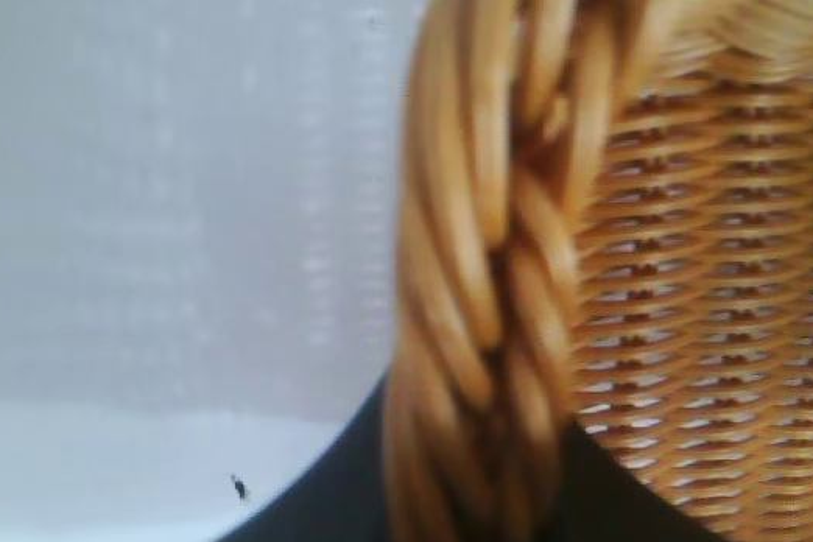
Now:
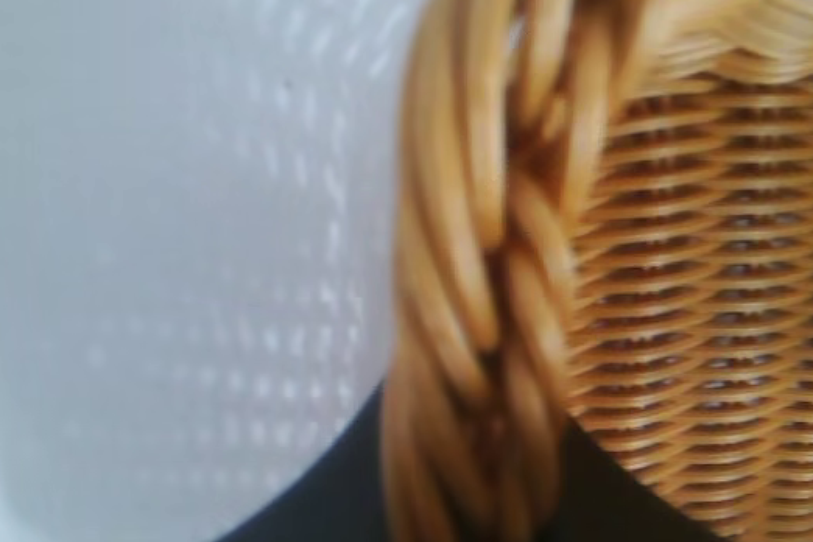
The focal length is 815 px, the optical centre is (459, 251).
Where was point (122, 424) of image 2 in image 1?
[46, 422]
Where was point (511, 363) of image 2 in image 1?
moved
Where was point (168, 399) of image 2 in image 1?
[80, 400]
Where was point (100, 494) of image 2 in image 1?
[38, 477]
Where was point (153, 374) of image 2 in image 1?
[64, 382]
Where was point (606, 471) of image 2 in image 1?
on the gripper
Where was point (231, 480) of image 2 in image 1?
[142, 459]
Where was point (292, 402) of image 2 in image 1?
[180, 394]
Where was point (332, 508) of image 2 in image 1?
on the gripper
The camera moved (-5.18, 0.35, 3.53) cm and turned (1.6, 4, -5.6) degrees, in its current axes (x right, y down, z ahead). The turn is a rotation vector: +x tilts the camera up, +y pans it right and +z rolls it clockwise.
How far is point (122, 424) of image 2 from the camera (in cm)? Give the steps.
Match in image 1: (46, 422)
Lens distortion: small
With the camera's turn undone = (46, 422) rotated by (-1.6, -4, 5.6) degrees = (-48, 407)
Shift in x = -48 − 122 = -170 px
Pixels from centre = -48 − 459 = -507 px
Depth = (focal length × move right − pixels from centre × move ahead) ÷ shift = (815 × (-5.18) − (-507) × 3.53) ÷ (-170) = (-4221.7 − (-1789.71)) ÷ (-170) = -2431.99 ÷ (-170) = 14.3 cm
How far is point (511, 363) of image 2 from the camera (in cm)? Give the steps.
Match in image 1: it moved, so can't triangulate
Depth ≈ 8.6 cm
